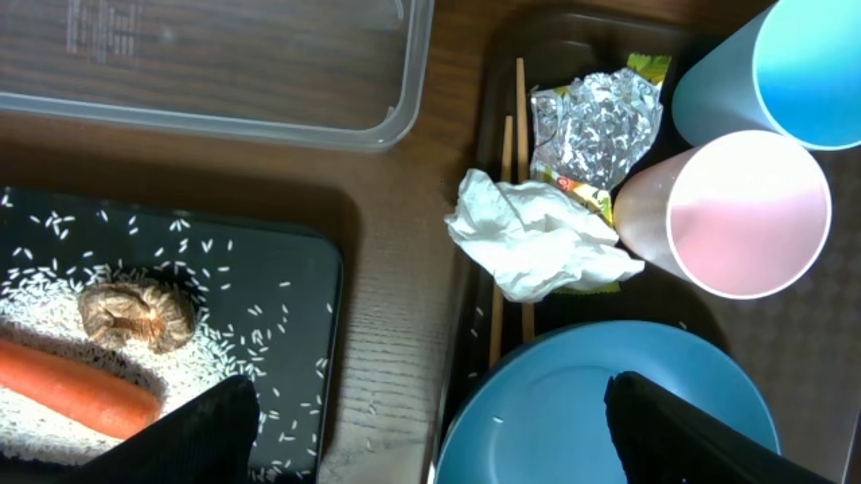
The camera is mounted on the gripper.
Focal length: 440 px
Which side of the pink cup located at (x=721, y=214) would you tap to send it away from the middle of the picture, left or right?
1: right
2: left
2
Suppose the gripper picks items starting from the bottom of the frame and working up. Which of the pink cup located at (x=721, y=214) or the light blue cup located at (x=775, y=82) does it pick second?
1: the pink cup
2: the light blue cup
2
